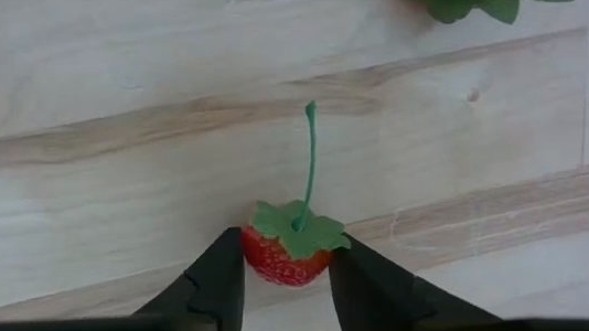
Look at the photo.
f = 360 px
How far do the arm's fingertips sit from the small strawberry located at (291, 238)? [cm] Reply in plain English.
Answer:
Measured from the fingertips, the small strawberry located at (291, 238) is 1.9 cm away.
